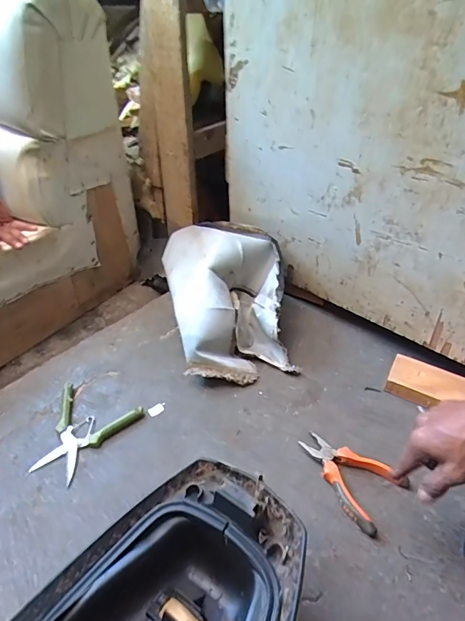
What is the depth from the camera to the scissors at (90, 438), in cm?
66.4
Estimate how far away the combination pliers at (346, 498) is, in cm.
61.2
